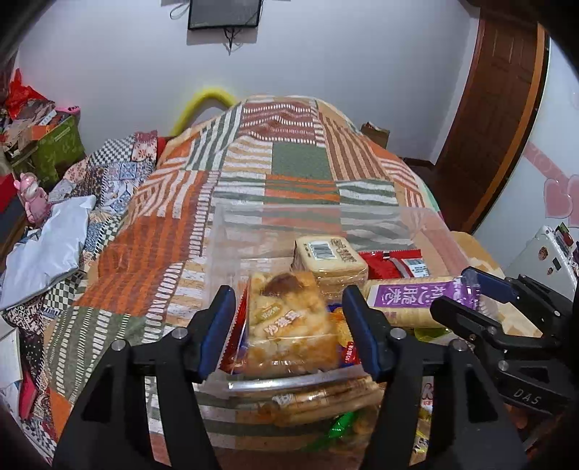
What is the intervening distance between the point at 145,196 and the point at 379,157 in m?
0.50

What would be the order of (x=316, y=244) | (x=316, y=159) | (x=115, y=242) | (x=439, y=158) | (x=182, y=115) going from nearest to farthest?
(x=316, y=244)
(x=115, y=242)
(x=316, y=159)
(x=182, y=115)
(x=439, y=158)

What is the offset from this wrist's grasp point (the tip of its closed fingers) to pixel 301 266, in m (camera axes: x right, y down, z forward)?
(0.010, -0.005, 0.065)

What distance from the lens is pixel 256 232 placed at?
265 millimetres

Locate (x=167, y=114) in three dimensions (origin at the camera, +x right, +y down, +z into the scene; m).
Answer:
(-0.776, -0.752, 1.109)

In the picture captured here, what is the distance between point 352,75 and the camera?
1.21 m

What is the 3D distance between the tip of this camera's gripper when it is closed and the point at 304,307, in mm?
14

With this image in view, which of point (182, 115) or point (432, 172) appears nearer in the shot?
point (182, 115)

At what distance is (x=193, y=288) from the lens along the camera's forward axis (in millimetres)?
211

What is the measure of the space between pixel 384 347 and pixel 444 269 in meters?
0.27

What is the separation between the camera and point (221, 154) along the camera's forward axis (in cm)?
37.2

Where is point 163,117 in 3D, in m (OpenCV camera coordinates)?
(-0.810, -0.738, 1.109)

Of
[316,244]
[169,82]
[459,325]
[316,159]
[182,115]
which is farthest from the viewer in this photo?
[182,115]

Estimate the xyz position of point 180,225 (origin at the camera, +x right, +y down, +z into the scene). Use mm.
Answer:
(-151, -10, 280)

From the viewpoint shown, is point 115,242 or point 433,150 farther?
point 433,150

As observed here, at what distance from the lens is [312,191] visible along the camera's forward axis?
350 mm

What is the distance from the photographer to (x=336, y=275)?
6.89 inches

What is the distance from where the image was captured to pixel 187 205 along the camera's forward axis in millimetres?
295

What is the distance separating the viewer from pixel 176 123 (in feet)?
3.80

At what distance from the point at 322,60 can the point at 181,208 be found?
4.586 feet

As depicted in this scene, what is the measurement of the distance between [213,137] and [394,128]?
5.714 feet

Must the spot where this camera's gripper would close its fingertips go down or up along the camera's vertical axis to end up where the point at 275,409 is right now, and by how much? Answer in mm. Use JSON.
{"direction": "down", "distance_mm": 80}

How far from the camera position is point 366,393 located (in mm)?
116

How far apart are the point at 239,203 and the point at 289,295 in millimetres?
200

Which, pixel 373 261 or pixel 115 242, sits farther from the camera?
pixel 115 242

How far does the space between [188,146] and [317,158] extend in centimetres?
28.5

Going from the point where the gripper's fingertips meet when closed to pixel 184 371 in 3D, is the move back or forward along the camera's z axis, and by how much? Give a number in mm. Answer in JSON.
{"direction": "back", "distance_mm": 75}
